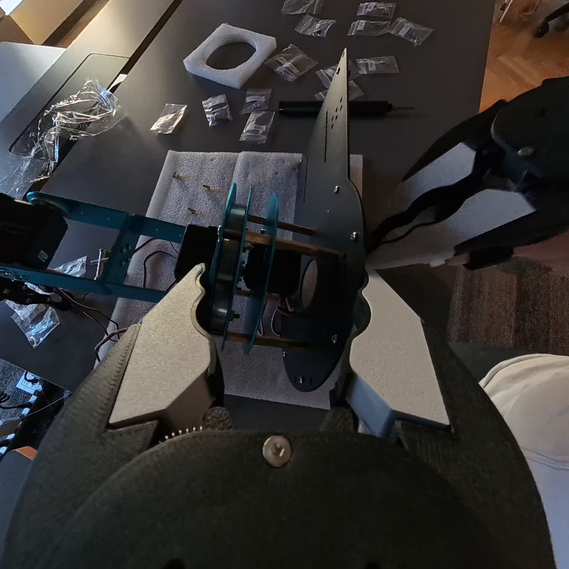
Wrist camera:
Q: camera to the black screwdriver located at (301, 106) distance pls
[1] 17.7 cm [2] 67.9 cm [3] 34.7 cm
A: 3
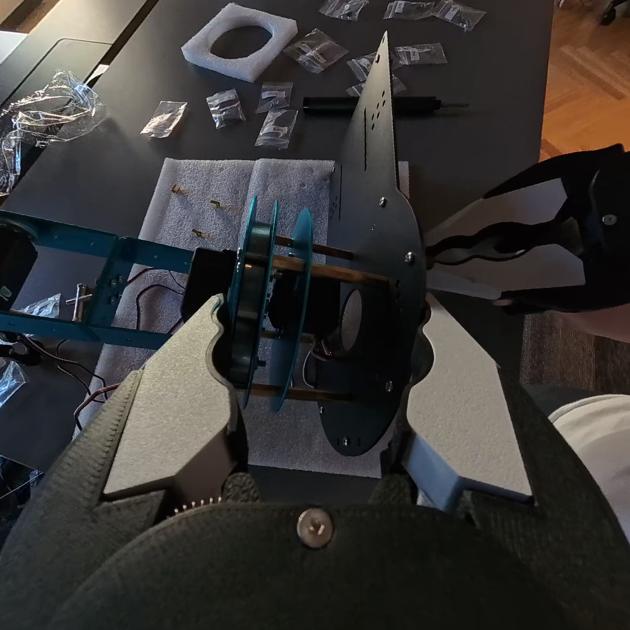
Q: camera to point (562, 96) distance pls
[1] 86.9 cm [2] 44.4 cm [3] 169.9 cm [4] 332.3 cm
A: 3
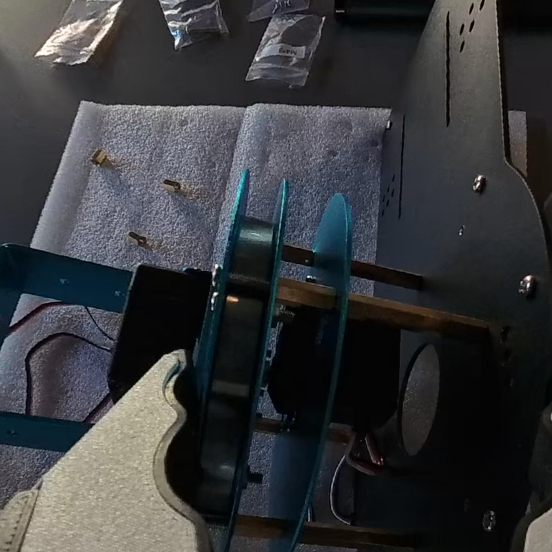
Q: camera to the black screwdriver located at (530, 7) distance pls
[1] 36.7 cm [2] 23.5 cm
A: 1
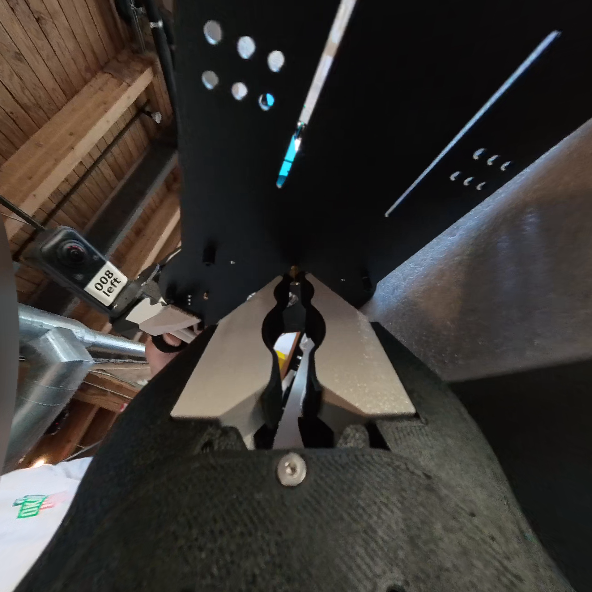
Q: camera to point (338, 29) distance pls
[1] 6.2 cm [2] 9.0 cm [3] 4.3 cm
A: 1
